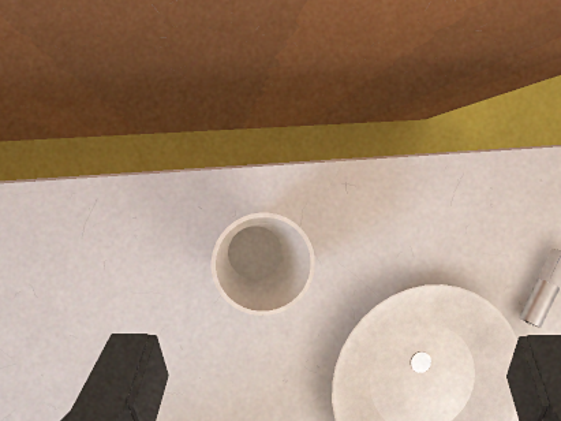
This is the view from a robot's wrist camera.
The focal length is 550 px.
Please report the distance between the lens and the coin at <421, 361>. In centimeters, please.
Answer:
~46.9 cm
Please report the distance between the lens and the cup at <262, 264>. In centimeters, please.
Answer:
~45.1 cm
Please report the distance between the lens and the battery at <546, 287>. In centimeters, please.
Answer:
~46.8 cm
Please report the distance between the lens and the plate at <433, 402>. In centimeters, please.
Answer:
~47.4 cm
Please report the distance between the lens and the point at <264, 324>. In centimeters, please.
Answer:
~45.7 cm
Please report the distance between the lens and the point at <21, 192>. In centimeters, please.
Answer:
~43.2 cm
